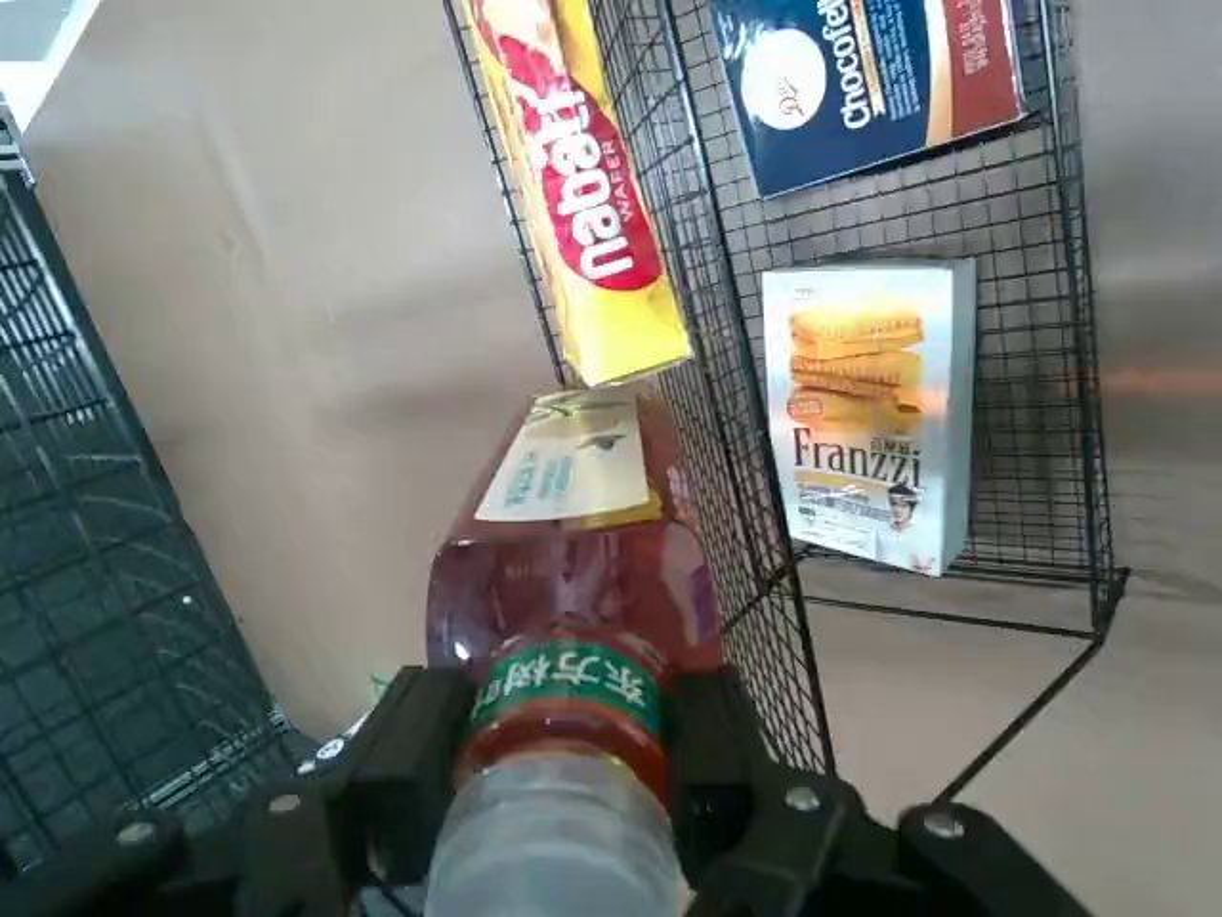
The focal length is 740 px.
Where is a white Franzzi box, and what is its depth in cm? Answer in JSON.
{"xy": [871, 339], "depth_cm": 35.6}
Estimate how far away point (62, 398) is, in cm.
133.3
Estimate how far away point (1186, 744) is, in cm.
38.3
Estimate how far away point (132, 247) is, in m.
1.094
